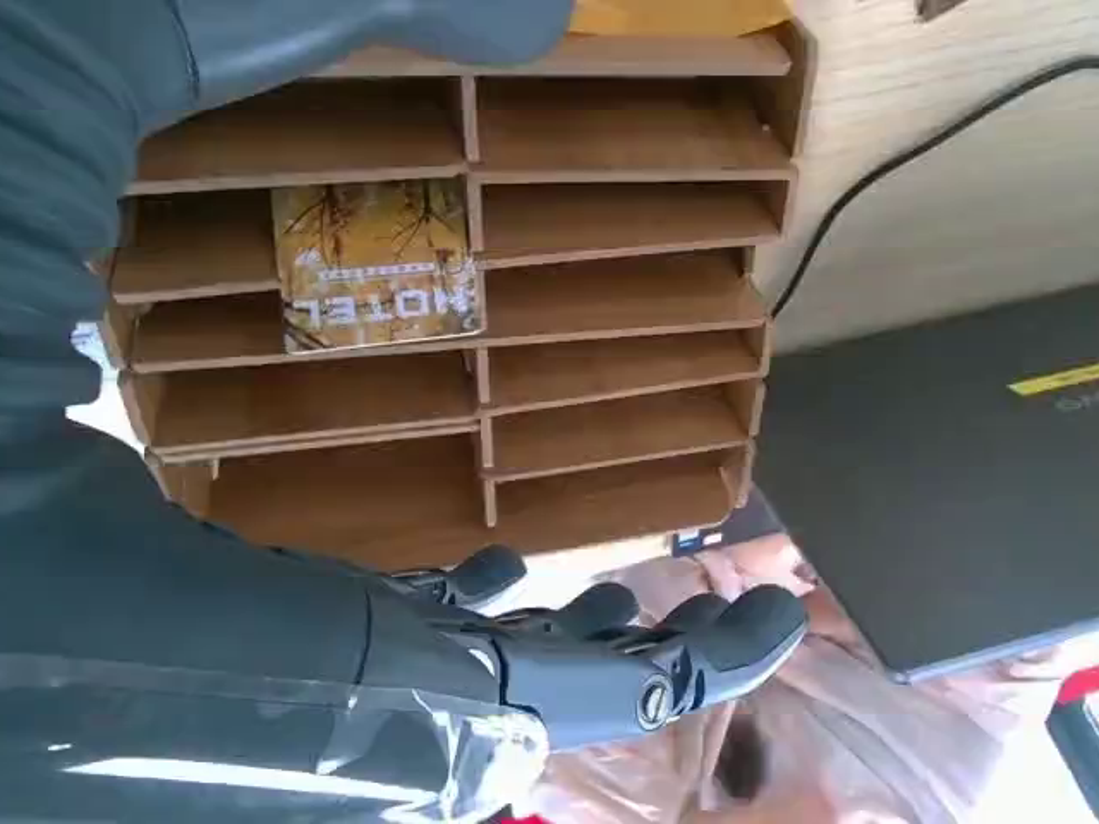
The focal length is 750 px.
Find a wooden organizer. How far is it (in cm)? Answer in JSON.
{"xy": [553, 433], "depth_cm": 27.5}
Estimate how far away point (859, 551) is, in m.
0.276
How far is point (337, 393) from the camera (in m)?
0.244
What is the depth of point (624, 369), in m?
0.263
